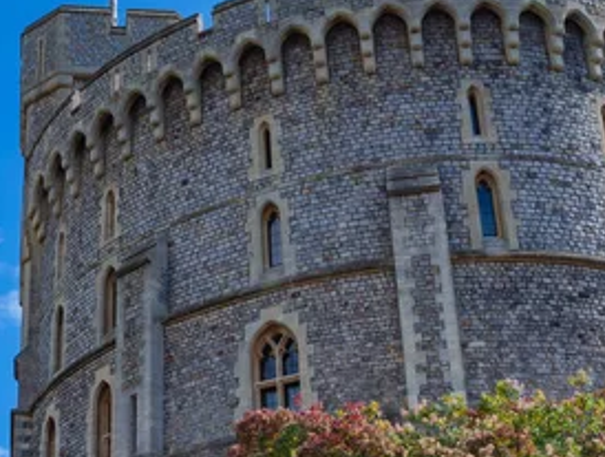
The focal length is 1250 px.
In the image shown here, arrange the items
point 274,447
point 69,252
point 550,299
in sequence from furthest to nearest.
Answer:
point 69,252 > point 550,299 > point 274,447

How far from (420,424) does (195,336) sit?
7761 mm

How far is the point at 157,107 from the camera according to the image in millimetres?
25610

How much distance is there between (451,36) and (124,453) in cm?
1003

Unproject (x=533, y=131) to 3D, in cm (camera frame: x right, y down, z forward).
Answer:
(424, -178, 2373)

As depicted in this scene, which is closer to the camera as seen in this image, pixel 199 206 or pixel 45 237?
pixel 199 206

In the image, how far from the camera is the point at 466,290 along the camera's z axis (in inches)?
858

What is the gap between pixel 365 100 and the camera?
23.9 m

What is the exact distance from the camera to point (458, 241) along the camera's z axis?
22.3 m

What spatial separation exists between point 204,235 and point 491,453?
10863mm

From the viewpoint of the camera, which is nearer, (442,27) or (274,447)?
(274,447)

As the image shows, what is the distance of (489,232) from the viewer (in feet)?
74.2

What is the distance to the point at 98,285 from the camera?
25.9 metres

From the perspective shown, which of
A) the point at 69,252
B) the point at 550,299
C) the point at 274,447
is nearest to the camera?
the point at 274,447

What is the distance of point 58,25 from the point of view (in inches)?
1301

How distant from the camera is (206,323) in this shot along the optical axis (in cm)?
2310

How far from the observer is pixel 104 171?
26848mm

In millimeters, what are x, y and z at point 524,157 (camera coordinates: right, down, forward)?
(4027, -1271, 23392)

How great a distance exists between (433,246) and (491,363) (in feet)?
7.39

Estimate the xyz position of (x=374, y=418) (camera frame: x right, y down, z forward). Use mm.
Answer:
(945, 2500, 16481)

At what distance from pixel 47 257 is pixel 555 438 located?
654 inches

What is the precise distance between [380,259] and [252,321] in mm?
2544

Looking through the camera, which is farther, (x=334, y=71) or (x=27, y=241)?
(x=27, y=241)
